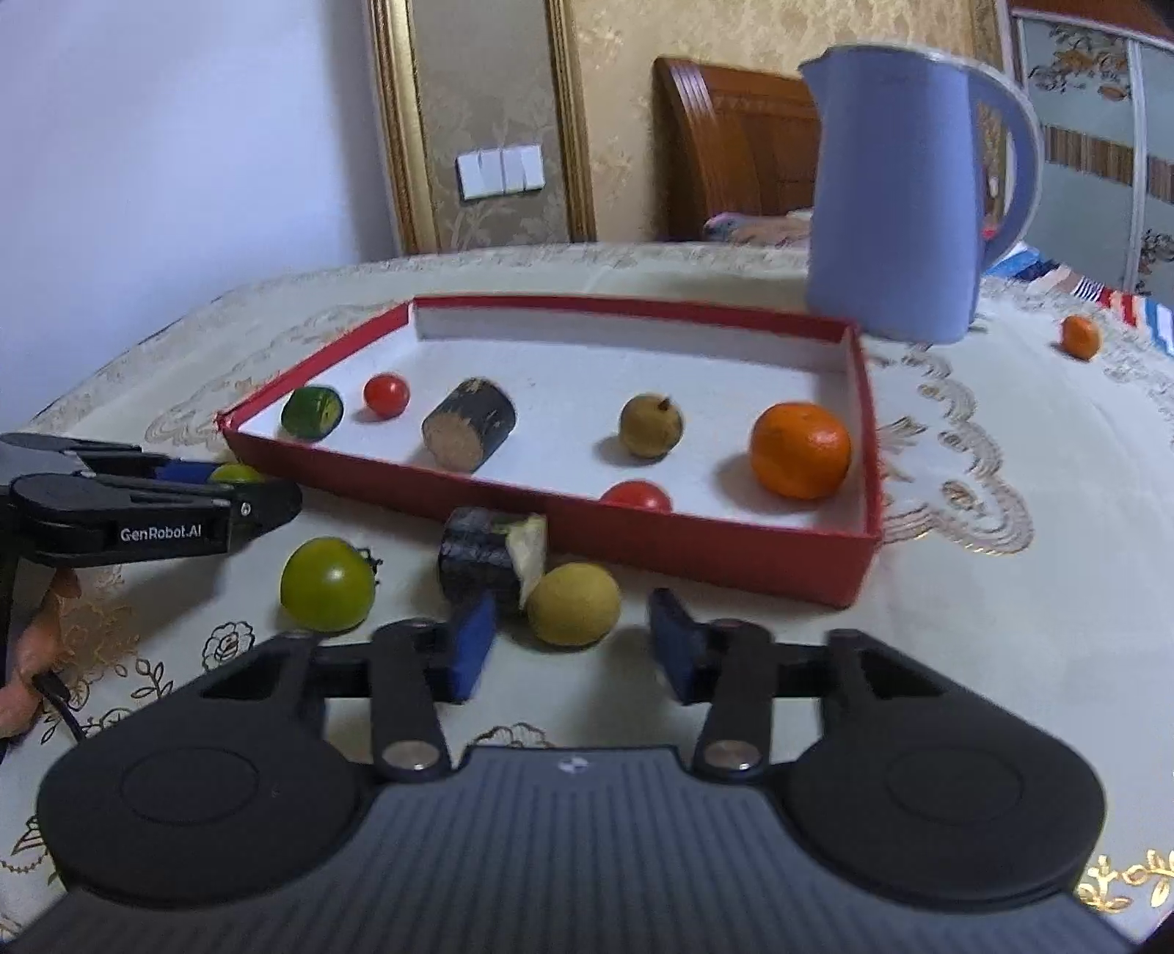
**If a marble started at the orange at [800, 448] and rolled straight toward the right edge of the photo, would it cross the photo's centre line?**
No.

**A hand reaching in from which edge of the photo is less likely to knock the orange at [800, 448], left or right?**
Left.

